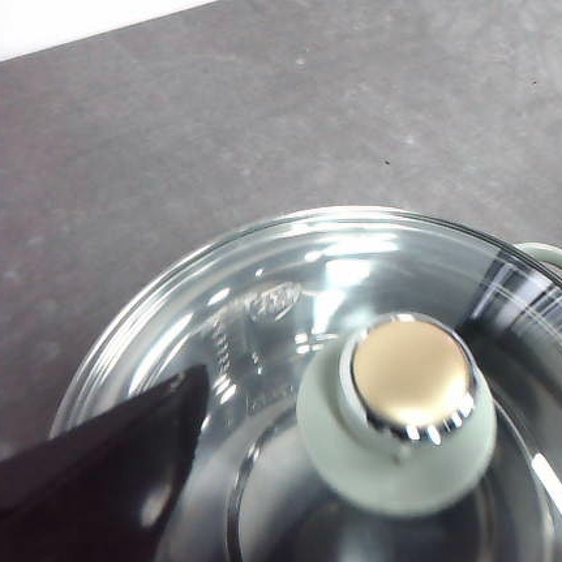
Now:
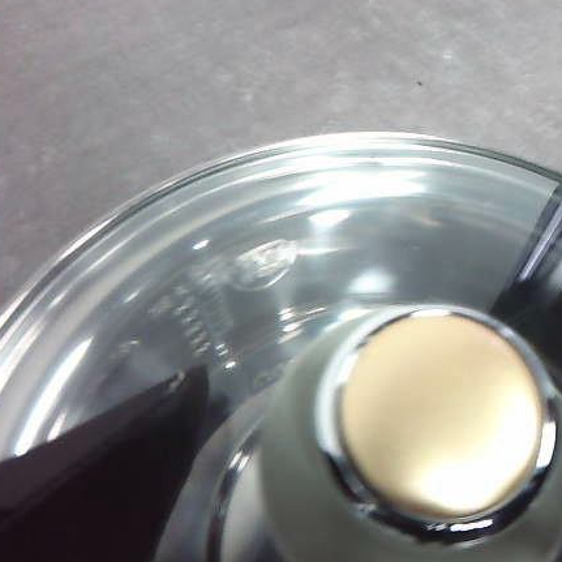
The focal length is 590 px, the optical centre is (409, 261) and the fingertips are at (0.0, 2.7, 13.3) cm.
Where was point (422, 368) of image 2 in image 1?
[402, 349]
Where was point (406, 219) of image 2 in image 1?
[382, 268]
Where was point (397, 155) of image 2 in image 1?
[376, 223]
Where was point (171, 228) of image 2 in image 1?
[210, 277]
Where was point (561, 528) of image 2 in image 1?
[483, 450]
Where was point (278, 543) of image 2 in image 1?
[312, 457]
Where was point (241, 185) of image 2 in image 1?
[262, 243]
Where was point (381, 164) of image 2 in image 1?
[365, 229]
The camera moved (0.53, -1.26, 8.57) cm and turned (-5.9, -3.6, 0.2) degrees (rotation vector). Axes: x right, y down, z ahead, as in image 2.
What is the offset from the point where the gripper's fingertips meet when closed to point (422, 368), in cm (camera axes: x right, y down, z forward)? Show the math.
Same point in image 1: (402, 349)
Lens distortion: small
Without the rotation = (402, 349) rotated by (5.9, 3.6, -0.2) degrees = (439, 288)
Parallax in y = 288 − 368 = -80 px
Pixels from centre = 288 − 261 = 27 px
Depth = (focal length × move down − pixels from centre × move ahead) ÷ parallax = (590 × (-1.26) − 27 × 8.57) ÷ (-80) = (-743.4 − 231.39) ÷ (-80) = -974.79 ÷ (-80) = 12.2 cm
Right of the camera = (x − centre x) × depth ÷ focal length = (422 − 409) × 12.2 ÷ 590 = 0.3 cm
Down from the camera = (y − centre y) × depth ÷ focal length = (368 − 261) × 12.2 ÷ 590 = 2.2 cm
Offset = (right, down, depth) − fingertips = (0.3, 2.2, 12.2) − (0.0, 2.7, 13.3) = (0.3, -0.5, -1.1) cm
If I closed now, would that point be between the fingertips? yes
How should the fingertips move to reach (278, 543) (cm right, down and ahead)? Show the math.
Same point in image 1: (312, 457)
Lens distortion: small
Without the rotation = (312, 457) rotated by (5.9, 3.6, -0.2) degrees = (352, 391)
Parallax in y = 391 − 543 = -152 px
Pixels from centre = 391 − 261 = 130 px
Depth = (focal length × move down − pixels from centre × move ahead) ÷ parallax = (590 × (-1.26) − 130 × 8.57) ÷ (-152) = (-743.4 − 1114.1) ÷ (-152) = -1857.5 ÷ (-152) = 12.2 cm
Right of the camera = (x − centre x) × depth ÷ focal length = (278 − 409) × 12.2 ÷ 590 = -2.7 cm
Down from the camera = (y − centre y) × depth ÷ focal length = (543 − 261) × 12.2 ÷ 590 = 5.8 cm
Offset = (right, down, depth) − fingertips = (-2.7, 5.8, 12.2) − (0.0, 2.7, 13.3) = (-2.7, 3.1, -1.1) cm
If I closed now, would that point be between the fingertips? no
